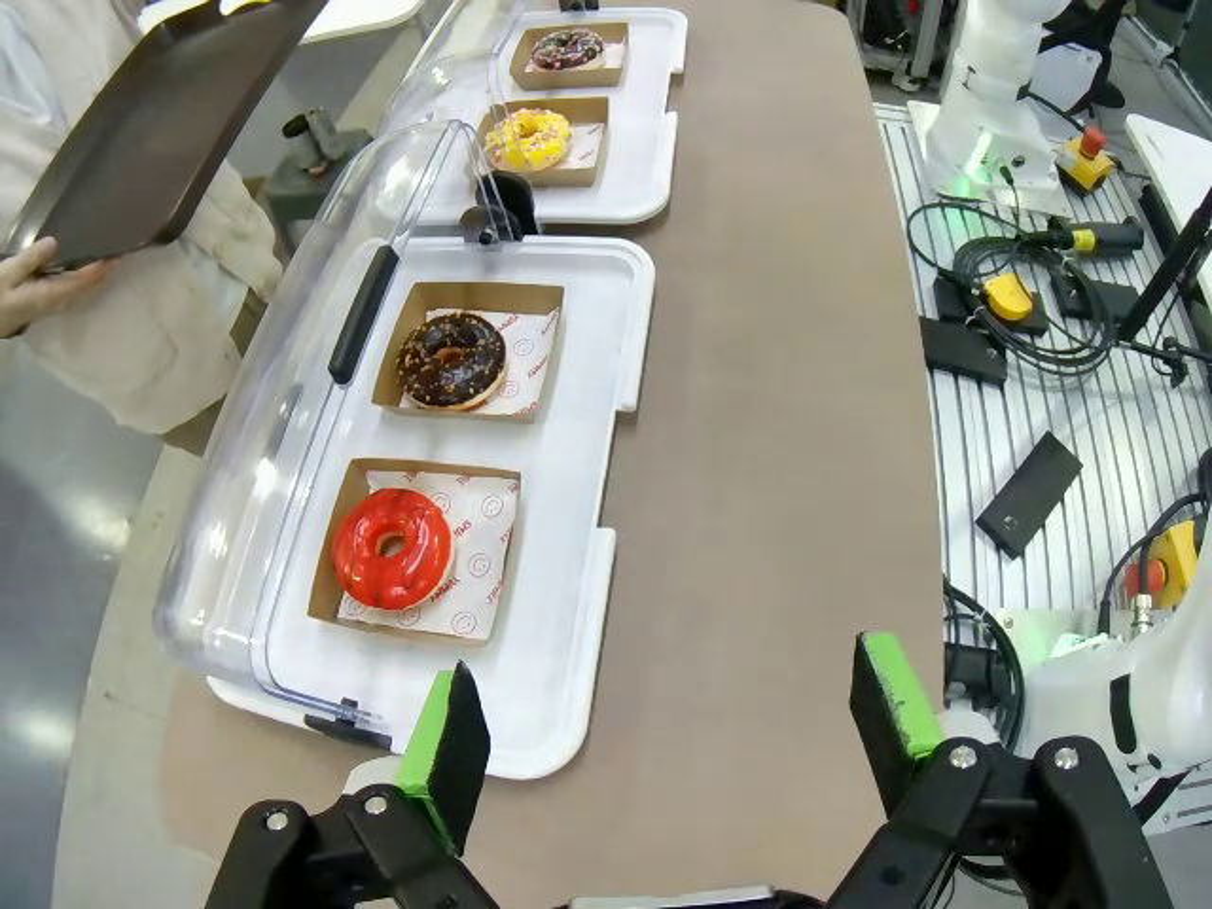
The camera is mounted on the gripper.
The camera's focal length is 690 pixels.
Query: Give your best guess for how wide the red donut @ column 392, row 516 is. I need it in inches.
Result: 3.6
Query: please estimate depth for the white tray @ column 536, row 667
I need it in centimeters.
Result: 45.8
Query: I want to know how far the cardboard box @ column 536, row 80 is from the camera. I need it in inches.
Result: 29.4
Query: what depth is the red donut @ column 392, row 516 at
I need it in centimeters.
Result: 48.6
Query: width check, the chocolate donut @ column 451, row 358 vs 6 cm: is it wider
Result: yes
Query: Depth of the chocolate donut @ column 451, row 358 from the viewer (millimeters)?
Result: 553
